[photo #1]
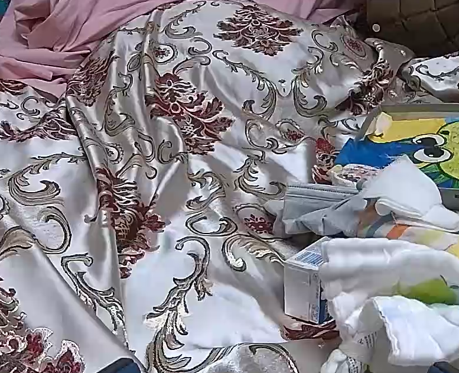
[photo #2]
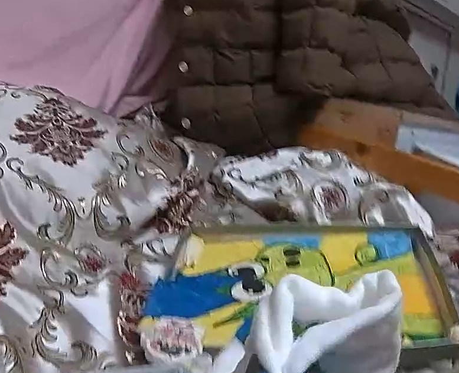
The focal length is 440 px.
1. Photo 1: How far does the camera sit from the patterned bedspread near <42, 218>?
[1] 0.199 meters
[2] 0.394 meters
2
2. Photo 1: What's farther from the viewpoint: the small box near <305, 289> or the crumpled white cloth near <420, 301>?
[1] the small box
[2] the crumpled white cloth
1
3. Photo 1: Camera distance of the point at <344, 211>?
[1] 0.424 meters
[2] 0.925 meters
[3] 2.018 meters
1
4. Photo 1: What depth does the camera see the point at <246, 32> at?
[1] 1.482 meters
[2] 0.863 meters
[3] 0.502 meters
2
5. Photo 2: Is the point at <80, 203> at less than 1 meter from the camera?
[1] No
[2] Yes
2
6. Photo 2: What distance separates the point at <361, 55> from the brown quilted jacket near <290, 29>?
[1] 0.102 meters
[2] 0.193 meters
2
